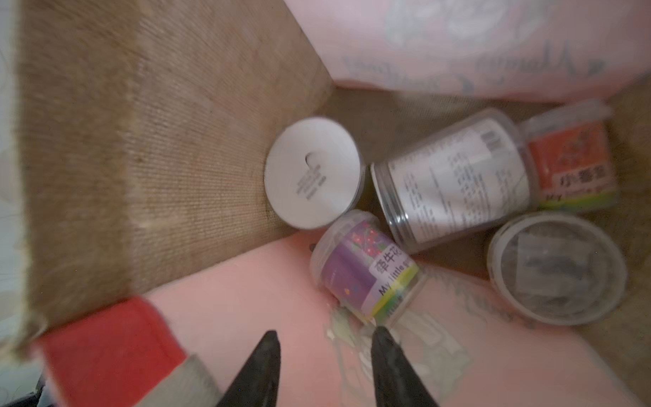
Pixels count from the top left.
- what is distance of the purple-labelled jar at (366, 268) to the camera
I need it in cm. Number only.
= 15.4
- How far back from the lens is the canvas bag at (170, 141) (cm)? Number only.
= 11.9
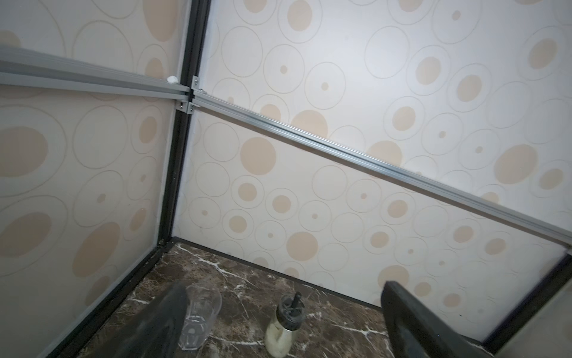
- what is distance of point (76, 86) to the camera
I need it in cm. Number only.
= 24.5
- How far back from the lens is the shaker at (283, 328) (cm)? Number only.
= 41.0
